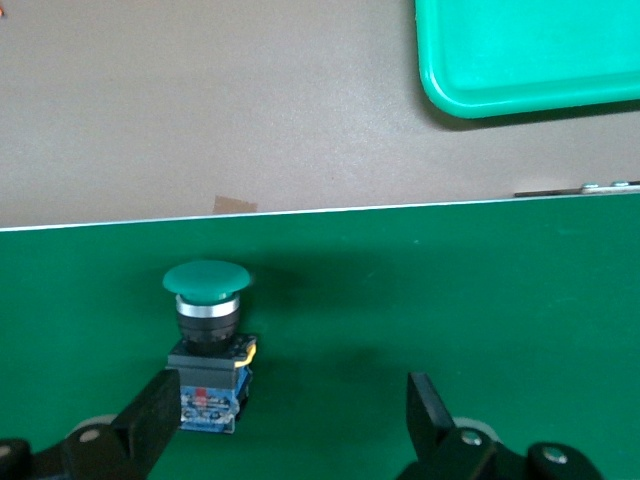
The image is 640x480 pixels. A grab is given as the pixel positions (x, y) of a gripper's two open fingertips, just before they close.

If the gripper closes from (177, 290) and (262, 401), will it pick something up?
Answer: No

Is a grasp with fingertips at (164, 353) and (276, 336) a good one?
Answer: Yes

